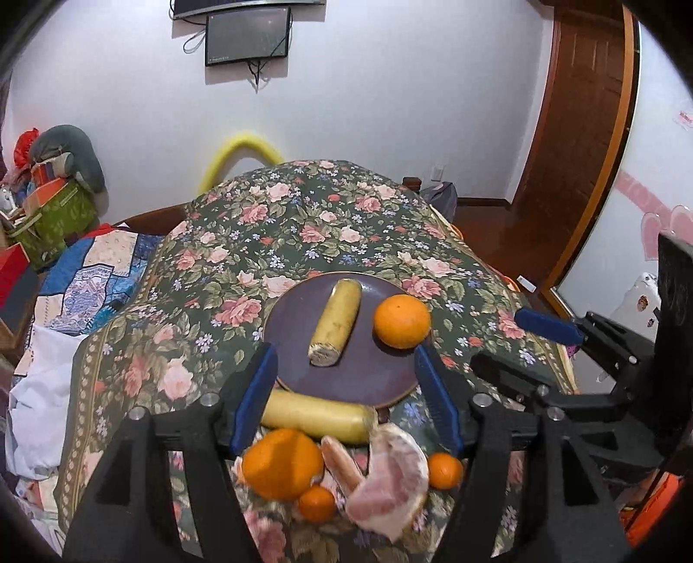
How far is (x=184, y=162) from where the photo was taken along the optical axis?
1130 millimetres

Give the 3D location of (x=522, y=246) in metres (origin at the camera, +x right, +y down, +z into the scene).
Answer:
(1.321, -0.254, 1.686)

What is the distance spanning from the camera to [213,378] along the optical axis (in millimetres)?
244

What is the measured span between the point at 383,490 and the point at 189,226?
0.618 m

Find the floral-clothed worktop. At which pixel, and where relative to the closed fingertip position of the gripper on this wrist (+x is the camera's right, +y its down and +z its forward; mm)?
[302,225], offset (-85, -139, 370)

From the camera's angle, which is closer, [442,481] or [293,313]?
[442,481]

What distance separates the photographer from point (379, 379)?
26.9 cm

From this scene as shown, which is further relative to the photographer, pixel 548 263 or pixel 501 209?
pixel 501 209

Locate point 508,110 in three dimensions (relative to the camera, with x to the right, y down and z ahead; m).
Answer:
(1.203, -1.268, 1.417)

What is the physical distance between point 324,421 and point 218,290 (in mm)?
238

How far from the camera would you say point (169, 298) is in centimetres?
38.1

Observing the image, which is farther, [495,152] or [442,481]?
[495,152]

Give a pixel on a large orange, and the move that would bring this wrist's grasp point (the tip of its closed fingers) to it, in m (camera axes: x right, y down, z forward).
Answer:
(401, 321), offset (0.058, 0.010, 0.145)

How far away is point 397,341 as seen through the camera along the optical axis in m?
0.277

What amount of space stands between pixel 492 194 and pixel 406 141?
1.038 m

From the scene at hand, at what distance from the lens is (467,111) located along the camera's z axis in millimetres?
1389

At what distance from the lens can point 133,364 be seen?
9.25 inches

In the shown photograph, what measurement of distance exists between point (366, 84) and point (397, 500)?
1.578 metres

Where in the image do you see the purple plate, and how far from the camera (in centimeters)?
(346,381), 26.6 centimeters

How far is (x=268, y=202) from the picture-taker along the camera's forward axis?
1.775ft
